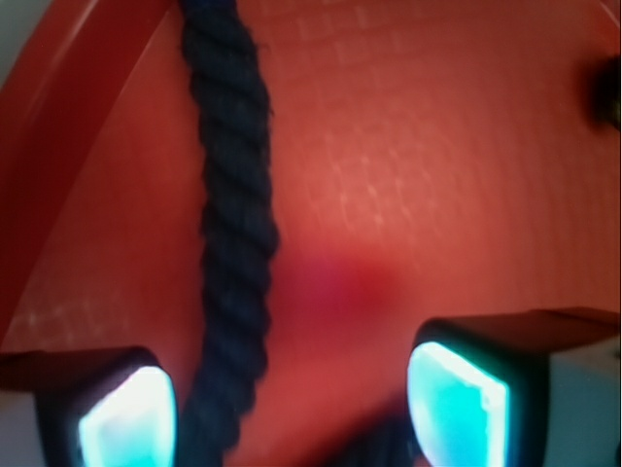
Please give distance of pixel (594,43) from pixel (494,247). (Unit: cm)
7.5 centimeters
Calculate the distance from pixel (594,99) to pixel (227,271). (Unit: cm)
12.5 centimeters
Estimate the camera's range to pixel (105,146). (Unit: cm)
8.1 centimeters
